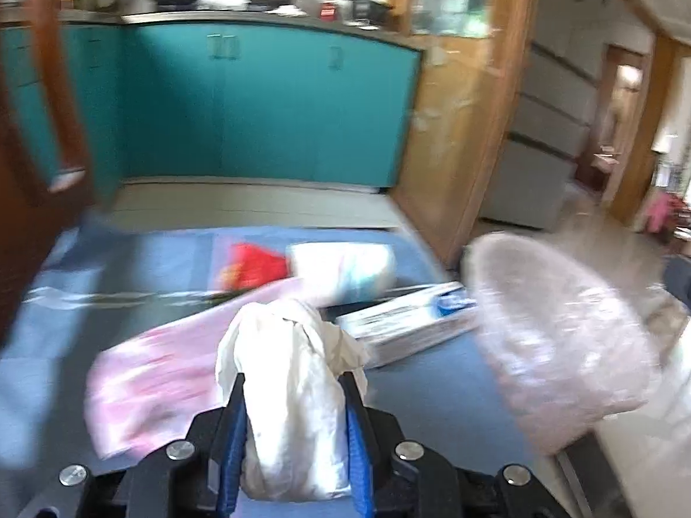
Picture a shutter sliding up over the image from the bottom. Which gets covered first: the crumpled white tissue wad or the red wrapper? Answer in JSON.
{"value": "the crumpled white tissue wad"}
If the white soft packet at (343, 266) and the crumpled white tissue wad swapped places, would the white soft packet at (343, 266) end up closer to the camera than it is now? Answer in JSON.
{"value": "yes"}
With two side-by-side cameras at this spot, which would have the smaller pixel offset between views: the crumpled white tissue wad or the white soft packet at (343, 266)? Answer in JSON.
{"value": "the white soft packet"}
